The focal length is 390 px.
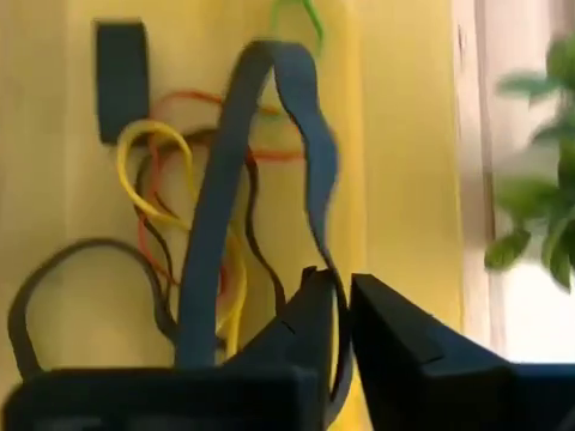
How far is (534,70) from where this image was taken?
24.0cm

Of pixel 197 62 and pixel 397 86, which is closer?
pixel 197 62

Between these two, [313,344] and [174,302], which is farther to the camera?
[174,302]

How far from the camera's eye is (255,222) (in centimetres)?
18.3

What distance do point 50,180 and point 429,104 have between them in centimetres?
19.4

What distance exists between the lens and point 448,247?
0.696ft

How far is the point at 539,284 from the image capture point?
22.8 centimetres

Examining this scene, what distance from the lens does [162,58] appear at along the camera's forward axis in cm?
18.4

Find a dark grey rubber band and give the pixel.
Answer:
(231,180)

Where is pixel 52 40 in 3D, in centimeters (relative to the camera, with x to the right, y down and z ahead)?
(-10.2, -7.6, 17.3)

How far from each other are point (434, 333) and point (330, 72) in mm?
167

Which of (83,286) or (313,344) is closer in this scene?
(313,344)

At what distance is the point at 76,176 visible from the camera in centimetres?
17.1

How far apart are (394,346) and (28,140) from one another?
0.172m

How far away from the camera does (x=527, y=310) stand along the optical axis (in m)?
0.224

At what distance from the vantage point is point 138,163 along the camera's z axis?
176 mm

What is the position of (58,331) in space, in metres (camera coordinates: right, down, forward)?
(-0.095, 0.048, 0.165)
